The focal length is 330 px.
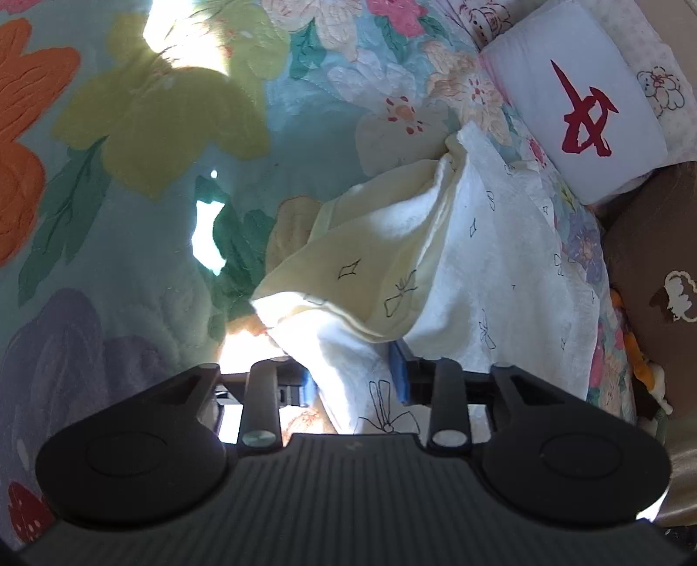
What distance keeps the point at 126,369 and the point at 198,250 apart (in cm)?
5.6

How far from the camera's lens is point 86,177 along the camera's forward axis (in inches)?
3.67

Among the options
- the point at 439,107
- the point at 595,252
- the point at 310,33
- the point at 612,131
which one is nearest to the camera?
the point at 310,33

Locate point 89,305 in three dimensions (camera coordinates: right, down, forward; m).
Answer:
(-0.086, 0.012, 0.080)

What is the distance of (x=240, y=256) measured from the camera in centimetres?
14.4

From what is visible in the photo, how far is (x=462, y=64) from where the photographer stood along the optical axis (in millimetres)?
348

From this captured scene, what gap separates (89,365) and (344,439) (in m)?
0.084

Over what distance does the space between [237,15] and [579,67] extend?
1.616 ft

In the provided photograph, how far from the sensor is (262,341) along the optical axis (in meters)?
0.137

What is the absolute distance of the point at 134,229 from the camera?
0.323ft

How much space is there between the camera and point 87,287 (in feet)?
0.267

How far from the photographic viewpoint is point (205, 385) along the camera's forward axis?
77 mm

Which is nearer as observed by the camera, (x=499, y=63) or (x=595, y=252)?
(x=499, y=63)

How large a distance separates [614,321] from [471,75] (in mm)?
517

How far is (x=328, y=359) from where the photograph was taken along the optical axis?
11.1cm

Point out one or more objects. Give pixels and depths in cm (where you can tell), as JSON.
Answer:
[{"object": "red character", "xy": [579, 109], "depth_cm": 37.1}, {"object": "floral quilt", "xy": [130, 130], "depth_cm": 10.7}, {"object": "white garment", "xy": [479, 270]}, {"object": "brown cushion", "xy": [654, 270]}]

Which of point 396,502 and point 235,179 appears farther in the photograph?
point 235,179

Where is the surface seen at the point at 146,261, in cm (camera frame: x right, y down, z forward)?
(-7.3, -0.3, 10.0)
